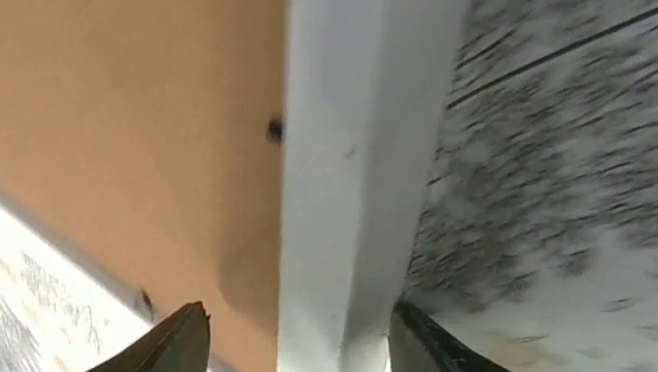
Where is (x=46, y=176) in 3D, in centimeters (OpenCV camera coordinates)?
(-10.3, -0.3, 21.5)

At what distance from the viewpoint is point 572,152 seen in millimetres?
103

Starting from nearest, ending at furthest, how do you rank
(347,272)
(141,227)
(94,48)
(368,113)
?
1. (368,113)
2. (347,272)
3. (94,48)
4. (141,227)

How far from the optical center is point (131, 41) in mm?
151

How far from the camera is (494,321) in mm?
131

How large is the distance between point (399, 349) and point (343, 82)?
0.064 meters

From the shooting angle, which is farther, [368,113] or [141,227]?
[141,227]

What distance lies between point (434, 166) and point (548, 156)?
23 mm

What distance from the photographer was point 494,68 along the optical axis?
0.105m

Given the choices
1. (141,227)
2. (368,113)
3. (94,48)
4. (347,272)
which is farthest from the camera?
(141,227)

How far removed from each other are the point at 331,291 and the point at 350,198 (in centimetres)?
2.6

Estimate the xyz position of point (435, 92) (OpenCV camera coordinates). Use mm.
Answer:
(19, -16, 110)

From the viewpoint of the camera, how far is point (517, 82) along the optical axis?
10.4 centimetres

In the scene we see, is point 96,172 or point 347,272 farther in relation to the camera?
point 96,172

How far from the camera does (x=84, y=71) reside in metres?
0.171

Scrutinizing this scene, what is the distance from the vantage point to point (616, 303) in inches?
4.35

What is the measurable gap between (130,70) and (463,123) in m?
0.089

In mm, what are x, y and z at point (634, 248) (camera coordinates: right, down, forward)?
(52, 11, 104)

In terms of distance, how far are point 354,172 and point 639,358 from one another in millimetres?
64

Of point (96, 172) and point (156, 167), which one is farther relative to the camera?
point (96, 172)

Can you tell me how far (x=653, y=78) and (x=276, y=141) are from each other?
0.235 ft

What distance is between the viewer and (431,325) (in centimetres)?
12.1

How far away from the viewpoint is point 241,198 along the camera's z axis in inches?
5.89
